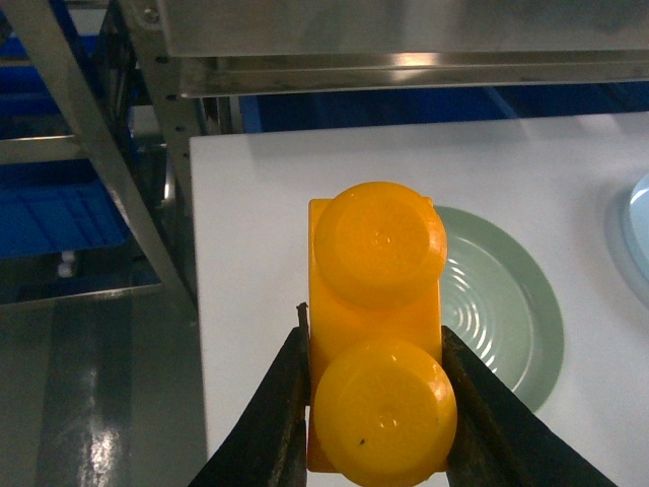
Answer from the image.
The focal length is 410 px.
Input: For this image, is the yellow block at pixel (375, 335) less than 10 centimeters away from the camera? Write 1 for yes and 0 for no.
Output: 1
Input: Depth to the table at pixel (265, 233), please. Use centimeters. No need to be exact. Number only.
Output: 34
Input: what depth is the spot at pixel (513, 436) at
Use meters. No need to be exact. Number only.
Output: 0.07
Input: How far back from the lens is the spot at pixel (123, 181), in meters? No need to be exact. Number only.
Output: 0.53
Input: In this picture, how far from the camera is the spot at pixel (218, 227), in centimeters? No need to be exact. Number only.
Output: 34
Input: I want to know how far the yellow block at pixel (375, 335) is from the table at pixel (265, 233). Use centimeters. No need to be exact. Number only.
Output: 27
